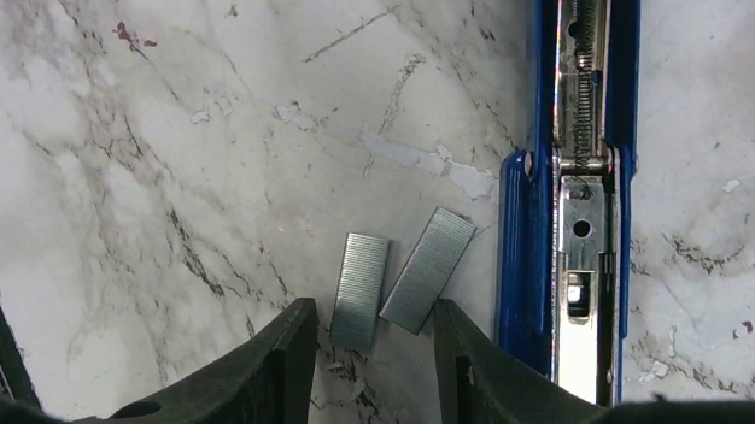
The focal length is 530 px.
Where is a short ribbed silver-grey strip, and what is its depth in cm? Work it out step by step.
Pixel: (448, 231)
Edges: (397, 324), (457, 216)
Apparent span = √((457 − 397)² + (324 − 216)²) = 124 px
True span ≈ 3.6 cm
Depth = focal length × true span / apparent span = 530 × 3.6 / 124 = 15.4 cm
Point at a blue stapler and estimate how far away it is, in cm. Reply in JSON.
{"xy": [565, 177], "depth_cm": 12.4}
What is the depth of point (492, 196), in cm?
15.1
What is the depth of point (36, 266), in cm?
16.6
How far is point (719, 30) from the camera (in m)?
0.143
